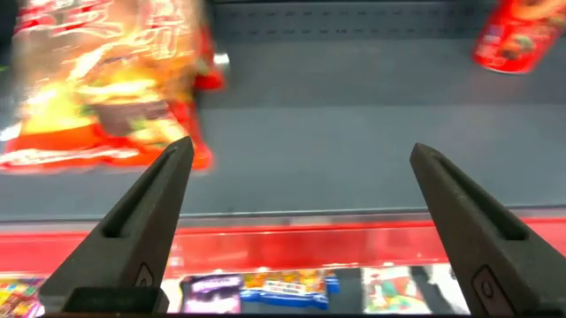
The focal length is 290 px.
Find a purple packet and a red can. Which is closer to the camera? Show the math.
Purple packet: at (210, 291), depth ~ 56.2 cm
Red can: at (525, 26), depth ~ 31.0 cm
Depths: 31.0 < 56.2
Closer: red can
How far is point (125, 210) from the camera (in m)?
0.085
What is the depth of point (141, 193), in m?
0.092
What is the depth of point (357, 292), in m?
0.555
